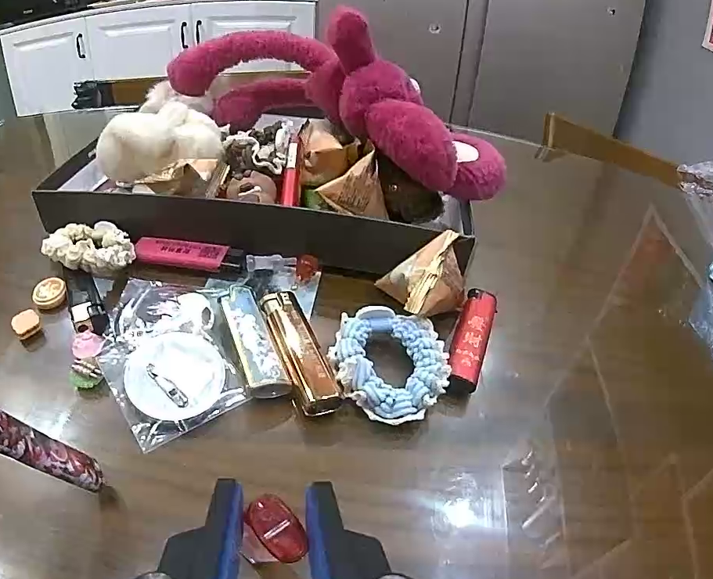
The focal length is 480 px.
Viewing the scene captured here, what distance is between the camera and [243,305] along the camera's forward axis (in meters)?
0.264

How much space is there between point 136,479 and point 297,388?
0.089 m

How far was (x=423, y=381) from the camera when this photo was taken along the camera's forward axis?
0.763ft

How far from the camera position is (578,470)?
0.224 metres

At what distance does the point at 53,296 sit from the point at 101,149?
5.20 inches

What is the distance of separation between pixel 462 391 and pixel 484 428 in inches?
0.90

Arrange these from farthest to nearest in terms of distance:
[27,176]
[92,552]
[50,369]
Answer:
[27,176] → [50,369] → [92,552]

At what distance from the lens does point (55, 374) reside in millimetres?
225

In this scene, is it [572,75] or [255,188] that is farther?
[572,75]

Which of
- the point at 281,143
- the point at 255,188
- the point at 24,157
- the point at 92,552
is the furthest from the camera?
the point at 24,157

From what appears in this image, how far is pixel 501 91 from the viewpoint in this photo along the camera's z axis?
125.1cm

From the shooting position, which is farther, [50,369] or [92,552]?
[50,369]

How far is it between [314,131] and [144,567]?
0.311m

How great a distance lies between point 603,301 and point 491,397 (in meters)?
0.155

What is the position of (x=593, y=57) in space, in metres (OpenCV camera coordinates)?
(0.696, -0.676, 1.141)

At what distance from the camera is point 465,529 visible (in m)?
0.194

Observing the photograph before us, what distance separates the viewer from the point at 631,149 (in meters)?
0.653

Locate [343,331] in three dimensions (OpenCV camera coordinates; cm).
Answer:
(-0.7, 2.2, 25.4)

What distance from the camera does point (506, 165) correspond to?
0.506 m

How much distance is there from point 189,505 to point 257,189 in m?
0.205

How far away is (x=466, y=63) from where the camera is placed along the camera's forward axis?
3.990ft

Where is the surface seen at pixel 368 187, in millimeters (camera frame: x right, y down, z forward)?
(9, -70, 325)

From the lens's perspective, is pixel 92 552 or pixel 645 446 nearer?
pixel 92 552
